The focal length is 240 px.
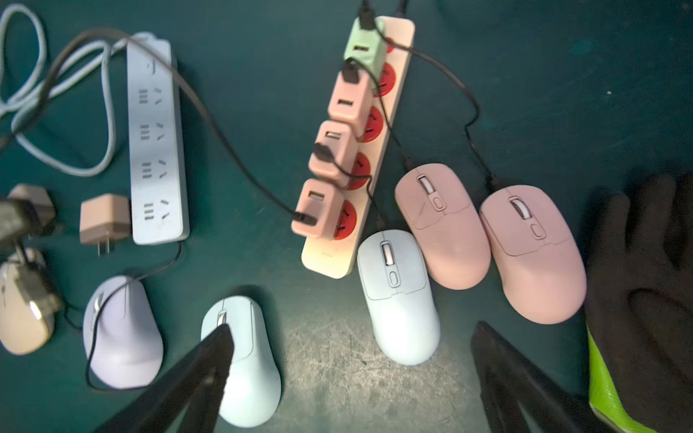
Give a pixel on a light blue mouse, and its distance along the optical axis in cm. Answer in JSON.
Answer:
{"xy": [240, 360], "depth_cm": 21.7}

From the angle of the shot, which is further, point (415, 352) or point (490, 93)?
point (490, 93)

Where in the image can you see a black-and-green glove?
[637, 300]

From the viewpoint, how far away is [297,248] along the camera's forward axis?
26.1cm

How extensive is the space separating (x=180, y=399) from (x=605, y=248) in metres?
0.297

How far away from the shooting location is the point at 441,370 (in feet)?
0.726

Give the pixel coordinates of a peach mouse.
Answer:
(22, 318)

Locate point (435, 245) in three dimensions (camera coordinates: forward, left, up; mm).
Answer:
(210, -77, -32)

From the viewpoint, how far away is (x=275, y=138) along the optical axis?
0.287 meters

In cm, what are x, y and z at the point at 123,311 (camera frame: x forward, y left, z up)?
(24.9, 22.9, -10.3)

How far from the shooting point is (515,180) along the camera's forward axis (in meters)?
0.239

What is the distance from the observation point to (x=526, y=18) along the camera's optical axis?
0.266 meters

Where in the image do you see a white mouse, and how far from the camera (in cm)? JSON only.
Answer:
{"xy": [396, 295], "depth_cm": 20.5}

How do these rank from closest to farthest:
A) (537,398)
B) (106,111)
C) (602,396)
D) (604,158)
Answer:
(537,398)
(602,396)
(604,158)
(106,111)

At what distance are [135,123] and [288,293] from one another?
0.250 meters

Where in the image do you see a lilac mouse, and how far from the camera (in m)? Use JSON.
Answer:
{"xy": [120, 334], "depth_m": 0.240}

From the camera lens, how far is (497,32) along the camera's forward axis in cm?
26.8

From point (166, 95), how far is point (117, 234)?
163 millimetres

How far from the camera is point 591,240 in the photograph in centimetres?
21.1

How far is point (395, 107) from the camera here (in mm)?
252

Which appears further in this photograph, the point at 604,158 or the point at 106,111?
the point at 106,111

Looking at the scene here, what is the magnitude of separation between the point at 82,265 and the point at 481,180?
0.472m

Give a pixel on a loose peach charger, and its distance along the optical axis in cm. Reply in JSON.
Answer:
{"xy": [104, 218], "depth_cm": 27.2}
